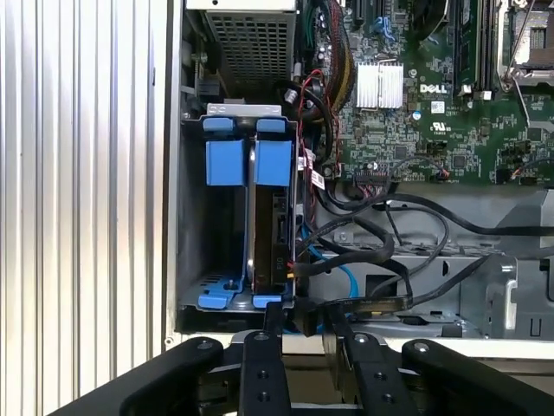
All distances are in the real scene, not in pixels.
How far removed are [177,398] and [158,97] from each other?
1.098 feet

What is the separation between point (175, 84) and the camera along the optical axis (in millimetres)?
194

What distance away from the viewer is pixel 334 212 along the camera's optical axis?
0.320 meters

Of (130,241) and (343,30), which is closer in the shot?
(343,30)

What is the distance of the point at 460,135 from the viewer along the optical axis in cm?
34.2

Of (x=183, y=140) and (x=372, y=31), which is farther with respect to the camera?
(x=372, y=31)

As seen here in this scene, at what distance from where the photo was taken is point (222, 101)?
239 mm

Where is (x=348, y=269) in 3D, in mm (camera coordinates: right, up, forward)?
(55, -44, 262)

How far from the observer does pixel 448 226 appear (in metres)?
0.351

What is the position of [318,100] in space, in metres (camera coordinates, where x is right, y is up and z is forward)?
(0.033, 0.086, 0.264)

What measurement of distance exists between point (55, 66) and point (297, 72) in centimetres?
25.3

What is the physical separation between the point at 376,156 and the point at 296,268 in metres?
0.186

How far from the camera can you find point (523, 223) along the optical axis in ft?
0.913

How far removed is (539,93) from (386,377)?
1.259 feet

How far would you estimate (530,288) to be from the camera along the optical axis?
0.854 feet

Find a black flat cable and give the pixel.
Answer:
(372, 305)

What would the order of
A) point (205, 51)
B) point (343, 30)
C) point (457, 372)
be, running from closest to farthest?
point (457, 372) → point (205, 51) → point (343, 30)

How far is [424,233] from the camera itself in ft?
1.165

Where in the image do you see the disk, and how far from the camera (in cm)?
(267, 230), 21.3 cm
